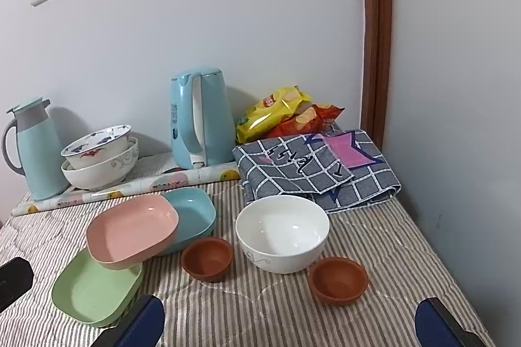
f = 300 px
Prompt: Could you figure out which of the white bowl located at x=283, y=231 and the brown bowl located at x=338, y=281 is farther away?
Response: The white bowl, it's more distant.

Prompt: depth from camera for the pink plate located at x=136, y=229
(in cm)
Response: Estimated at 41.3 centimeters.

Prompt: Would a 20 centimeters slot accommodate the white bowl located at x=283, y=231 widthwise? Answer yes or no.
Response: Yes.

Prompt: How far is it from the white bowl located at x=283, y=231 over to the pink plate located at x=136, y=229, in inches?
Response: Best guess: 9.0 inches.

